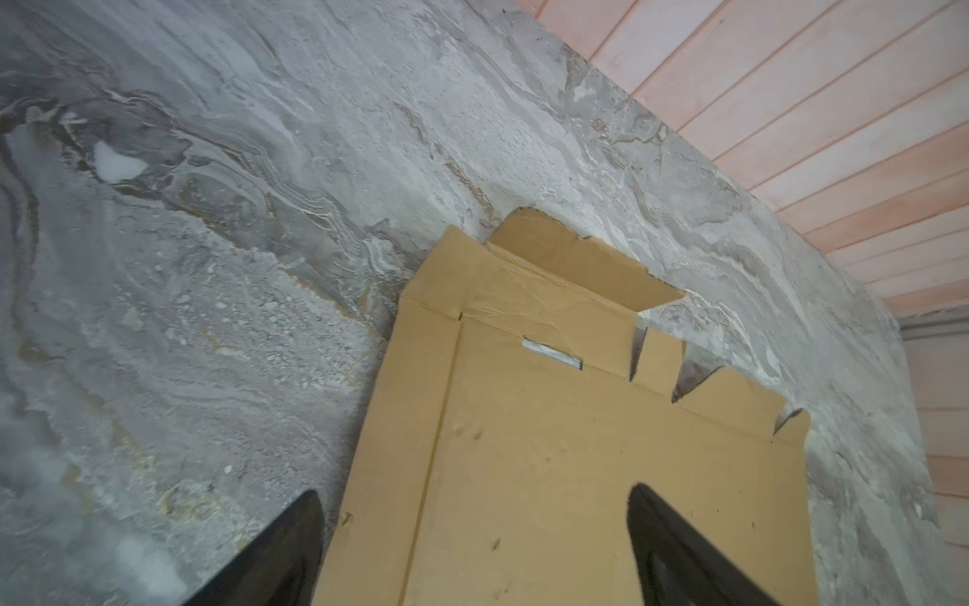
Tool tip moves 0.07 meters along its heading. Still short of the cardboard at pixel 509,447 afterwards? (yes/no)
yes
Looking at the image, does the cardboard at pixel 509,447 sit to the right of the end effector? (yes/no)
yes
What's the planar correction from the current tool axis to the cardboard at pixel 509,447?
right by 0.026 meters, down by 0.092 meters
